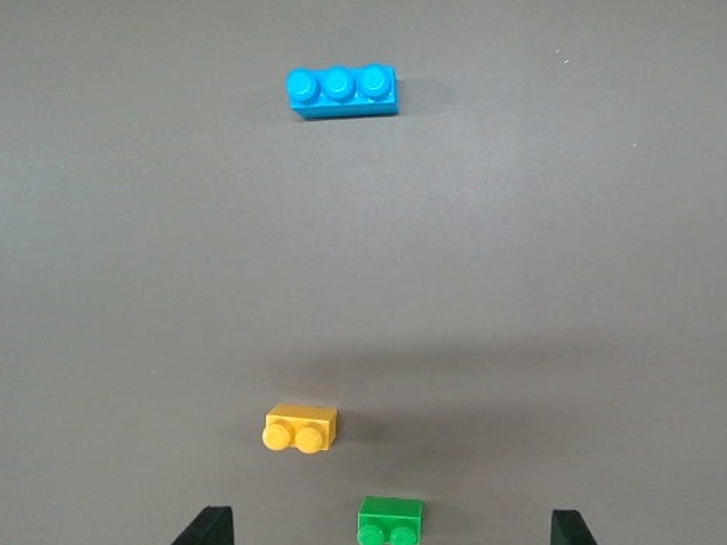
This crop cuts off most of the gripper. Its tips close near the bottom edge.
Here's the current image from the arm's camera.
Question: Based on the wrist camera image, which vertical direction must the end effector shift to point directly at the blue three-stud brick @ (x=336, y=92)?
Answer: up

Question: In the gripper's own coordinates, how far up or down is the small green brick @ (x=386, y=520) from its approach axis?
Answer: 16.9 centimetres down

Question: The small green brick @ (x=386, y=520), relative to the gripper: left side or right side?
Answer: left

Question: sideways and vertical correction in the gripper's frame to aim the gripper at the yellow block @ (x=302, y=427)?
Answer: 11.1 centimetres to the left, 7.3 centimetres down

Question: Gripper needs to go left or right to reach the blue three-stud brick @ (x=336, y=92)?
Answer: left

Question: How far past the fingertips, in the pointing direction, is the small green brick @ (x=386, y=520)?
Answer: roughly 35.5 centimetres

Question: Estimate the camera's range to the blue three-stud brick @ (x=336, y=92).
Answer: roughly 46.0 centimetres

